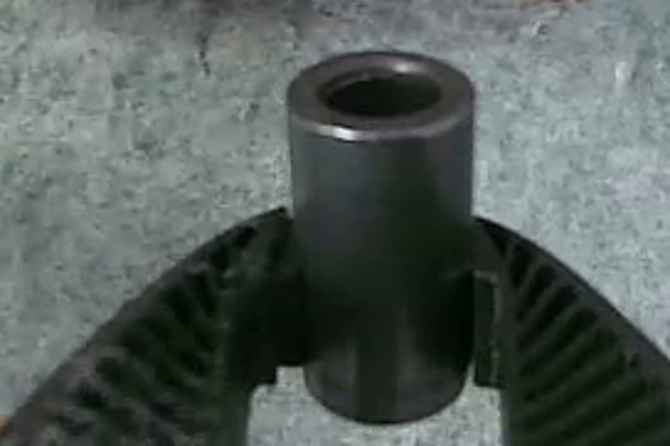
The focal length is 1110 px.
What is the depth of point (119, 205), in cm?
32.1
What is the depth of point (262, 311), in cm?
12.1
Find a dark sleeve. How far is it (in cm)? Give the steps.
Location: (385, 213)
Opposite edges: (381, 52), (381, 425)
Apparent span = 425 - 52 = 373 px
Real span ~ 4.4 cm
Distance from the camera = focal length * real span / apparent span = 1110 * 4.4 / 373 = 13.1 cm
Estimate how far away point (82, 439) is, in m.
0.094
